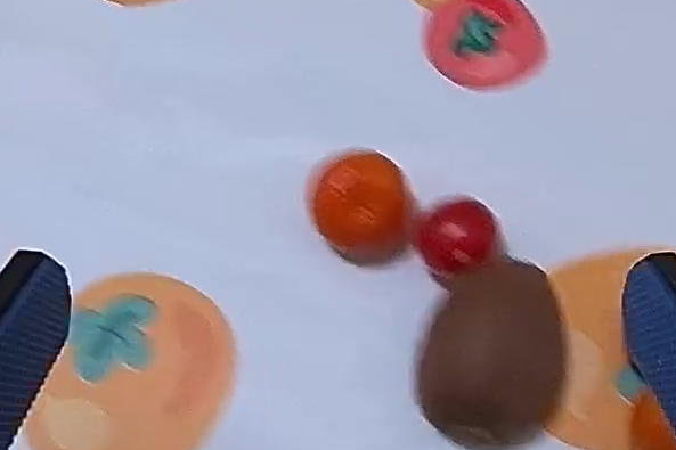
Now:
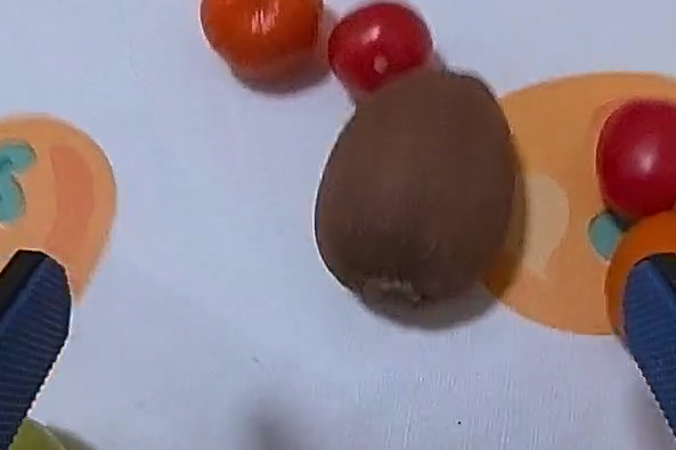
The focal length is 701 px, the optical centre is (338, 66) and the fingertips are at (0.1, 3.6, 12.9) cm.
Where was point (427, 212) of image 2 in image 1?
[504, 379]
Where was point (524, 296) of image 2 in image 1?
[567, 429]
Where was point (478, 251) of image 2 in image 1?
[537, 403]
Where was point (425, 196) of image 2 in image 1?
[503, 367]
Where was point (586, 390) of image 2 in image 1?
out of view
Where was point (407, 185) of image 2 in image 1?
[489, 359]
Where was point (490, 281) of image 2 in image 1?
[542, 418]
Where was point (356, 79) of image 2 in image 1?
[442, 266]
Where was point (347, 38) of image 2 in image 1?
[433, 231]
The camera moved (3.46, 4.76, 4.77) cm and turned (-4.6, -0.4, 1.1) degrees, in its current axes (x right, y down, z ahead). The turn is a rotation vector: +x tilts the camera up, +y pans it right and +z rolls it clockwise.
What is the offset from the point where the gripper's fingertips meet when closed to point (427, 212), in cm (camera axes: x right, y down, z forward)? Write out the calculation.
In image 1: (504, 379)
Lens distortion: too large to triangulate
Depth by eye ≈ 15.9 cm
Right of the camera = (x - centre x) · depth / focal length = (427 - 338) · 15.9 / 701 = 2.0 cm
Down from the camera = (y - centre y) · depth / focal length = (212 - 66) · 15.9 / 701 = 3.3 cm
Offset = (right, down, depth) - fingertips = (2.0, 3.3, 15.9) - (0.1, 3.6, 12.9) = (1.9, -0.3, 3.0) cm
Is that point where the fingertips would close? no
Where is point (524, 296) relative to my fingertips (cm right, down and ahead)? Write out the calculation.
In image 1: (567, 429)
Lens distortion: too large to triangulate
Depth by eye ≈ 17.5 cm
Right of the camera ≈ 5.0 cm
Down from the camera ≈ 6.1 cm
Offset = (right, down, depth) - fingertips = (5.0, 6.1, 17.5) - (0.1, 3.6, 12.9) = (4.9, 2.5, 4.6) cm
Is that point where the fingertips would close? no
